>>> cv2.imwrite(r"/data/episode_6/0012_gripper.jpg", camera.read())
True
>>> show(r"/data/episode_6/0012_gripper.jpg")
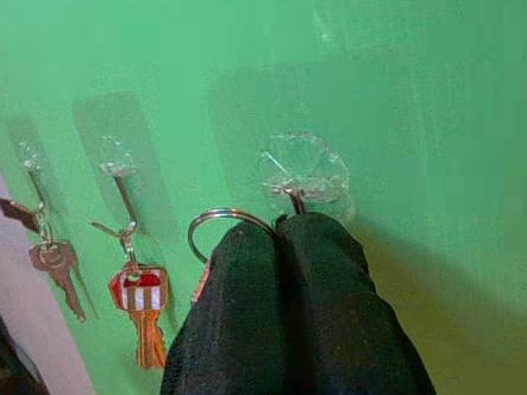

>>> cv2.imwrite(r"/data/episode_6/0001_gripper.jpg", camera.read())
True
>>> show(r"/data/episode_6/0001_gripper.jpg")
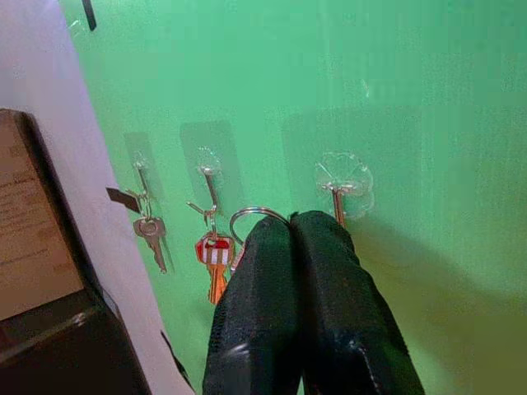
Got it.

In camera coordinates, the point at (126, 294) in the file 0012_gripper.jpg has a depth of 7.5 in.
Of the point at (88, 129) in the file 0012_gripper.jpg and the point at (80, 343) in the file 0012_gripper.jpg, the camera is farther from the point at (80, 343) in the file 0012_gripper.jpg.
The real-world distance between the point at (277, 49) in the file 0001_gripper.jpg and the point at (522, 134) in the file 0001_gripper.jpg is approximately 3.1 in.
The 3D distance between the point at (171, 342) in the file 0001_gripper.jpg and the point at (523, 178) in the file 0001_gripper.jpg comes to 16.9 in.
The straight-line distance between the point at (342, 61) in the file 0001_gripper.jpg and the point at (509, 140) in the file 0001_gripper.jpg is 2.0 in.
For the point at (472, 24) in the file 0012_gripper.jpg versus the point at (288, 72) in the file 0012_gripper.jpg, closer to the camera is the point at (472, 24) in the file 0012_gripper.jpg.
